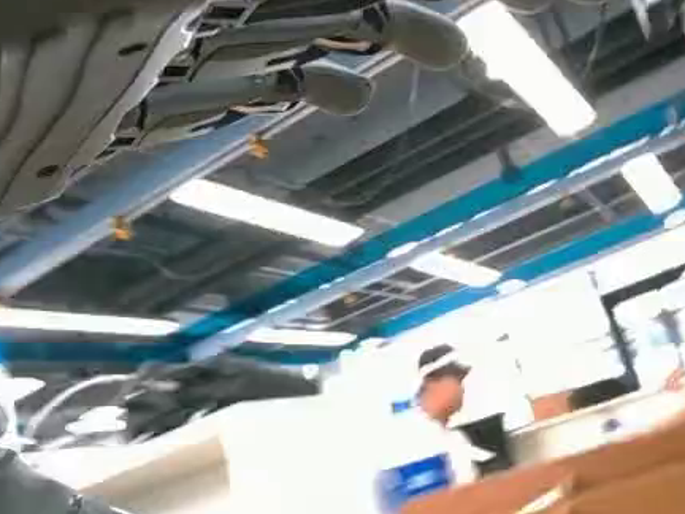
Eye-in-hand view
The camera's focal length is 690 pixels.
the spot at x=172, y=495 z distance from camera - 810mm
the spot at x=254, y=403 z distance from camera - 592mm
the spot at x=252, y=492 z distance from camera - 564mm
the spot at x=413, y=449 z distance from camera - 639mm
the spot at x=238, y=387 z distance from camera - 654mm
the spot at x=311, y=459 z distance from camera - 608mm
